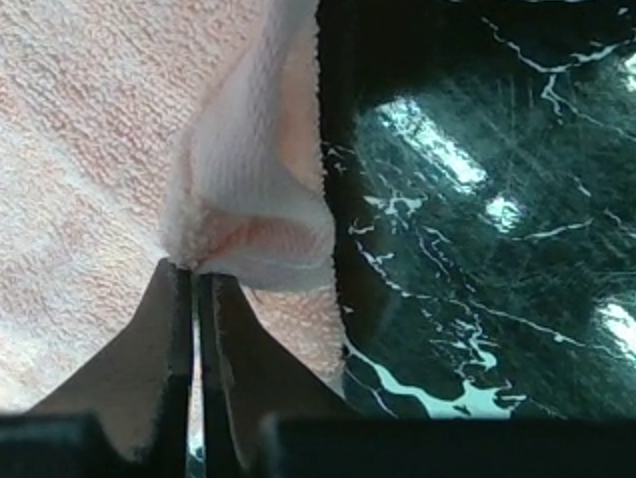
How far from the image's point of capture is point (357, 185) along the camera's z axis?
16.0 centimetres

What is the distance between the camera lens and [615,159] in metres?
0.130

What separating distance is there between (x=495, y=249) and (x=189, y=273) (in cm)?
6.1

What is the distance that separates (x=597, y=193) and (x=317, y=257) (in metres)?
0.052

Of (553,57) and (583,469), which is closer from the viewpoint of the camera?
(583,469)

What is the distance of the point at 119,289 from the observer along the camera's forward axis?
22.6 centimetres

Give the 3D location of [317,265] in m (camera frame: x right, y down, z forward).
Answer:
(-0.001, 0.005, 0.160)

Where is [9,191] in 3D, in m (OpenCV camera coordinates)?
(-0.090, -0.014, 0.218)

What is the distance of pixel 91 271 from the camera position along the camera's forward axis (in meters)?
0.225

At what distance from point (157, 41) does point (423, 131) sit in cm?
5.4

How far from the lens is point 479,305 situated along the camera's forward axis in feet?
0.560

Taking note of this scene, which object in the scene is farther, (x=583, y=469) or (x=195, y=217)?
(x=195, y=217)

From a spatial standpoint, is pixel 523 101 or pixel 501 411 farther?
pixel 501 411

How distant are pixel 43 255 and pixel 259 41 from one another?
0.132m

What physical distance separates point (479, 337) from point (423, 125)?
2.27 inches

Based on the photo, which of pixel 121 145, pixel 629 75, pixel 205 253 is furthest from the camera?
pixel 121 145

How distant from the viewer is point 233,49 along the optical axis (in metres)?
0.142

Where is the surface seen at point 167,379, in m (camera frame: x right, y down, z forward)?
(-0.017, 0.015, 0.087)

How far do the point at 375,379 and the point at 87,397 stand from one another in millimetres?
137

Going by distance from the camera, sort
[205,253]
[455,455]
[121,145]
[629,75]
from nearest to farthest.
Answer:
[455,455] → [629,75] → [205,253] → [121,145]

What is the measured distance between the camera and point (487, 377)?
18.8 cm

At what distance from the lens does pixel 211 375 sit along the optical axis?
0.295 ft

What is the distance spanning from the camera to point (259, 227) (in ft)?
0.472
